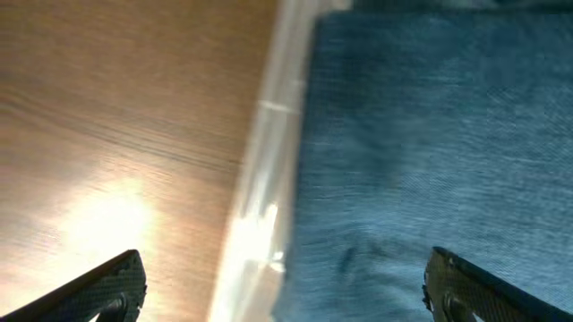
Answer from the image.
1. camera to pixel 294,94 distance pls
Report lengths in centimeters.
23.3 centimetres
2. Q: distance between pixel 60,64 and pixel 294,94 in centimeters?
20.4 centimetres
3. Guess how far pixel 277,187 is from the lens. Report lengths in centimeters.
25.8 centimetres
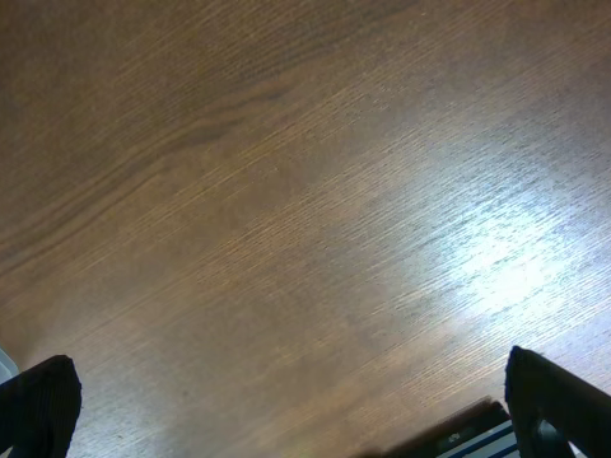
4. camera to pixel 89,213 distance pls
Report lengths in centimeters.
29.2 centimetres
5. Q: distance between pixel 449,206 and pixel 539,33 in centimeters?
13.0 centimetres
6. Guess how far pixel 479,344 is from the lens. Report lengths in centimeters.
35.5 centimetres
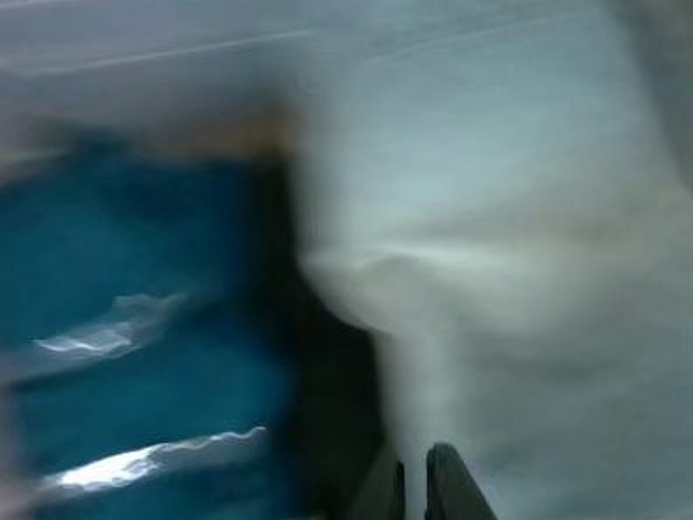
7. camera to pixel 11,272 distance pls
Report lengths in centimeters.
25.3 centimetres
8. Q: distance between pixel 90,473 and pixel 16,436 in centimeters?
3.6 centimetres
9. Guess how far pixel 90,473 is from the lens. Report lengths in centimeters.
26.1 centimetres
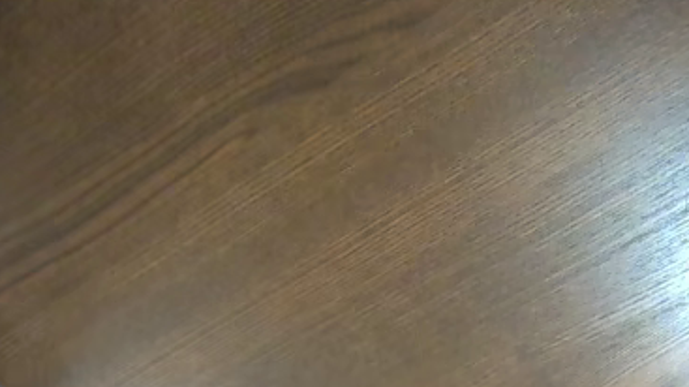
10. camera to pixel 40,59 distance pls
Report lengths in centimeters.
30.4 centimetres
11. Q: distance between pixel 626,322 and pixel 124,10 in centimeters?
29.6 centimetres
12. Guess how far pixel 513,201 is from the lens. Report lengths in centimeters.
30.2 centimetres
